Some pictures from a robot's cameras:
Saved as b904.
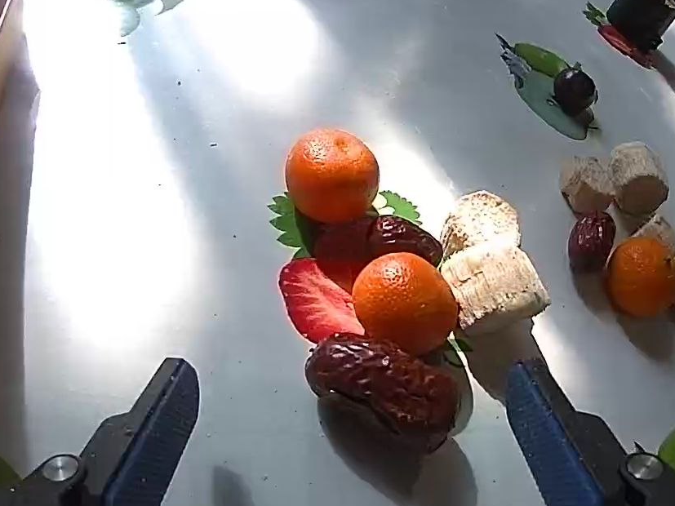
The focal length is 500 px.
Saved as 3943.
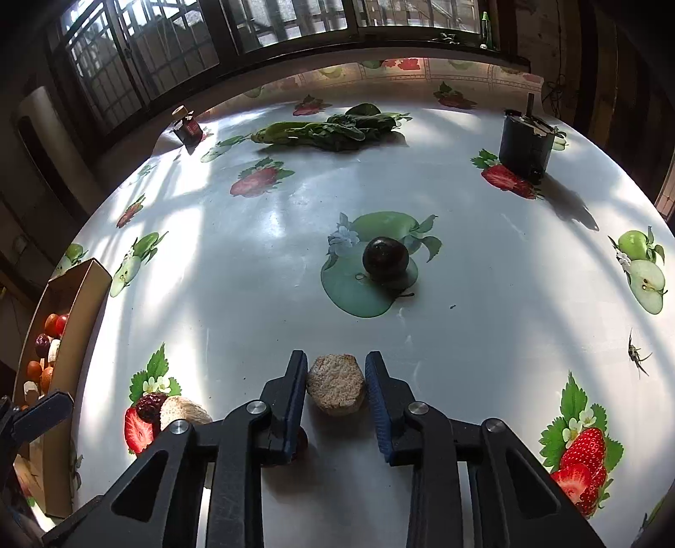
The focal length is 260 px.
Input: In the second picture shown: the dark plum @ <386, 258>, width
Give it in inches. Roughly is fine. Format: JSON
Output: {"answer_in": 1}
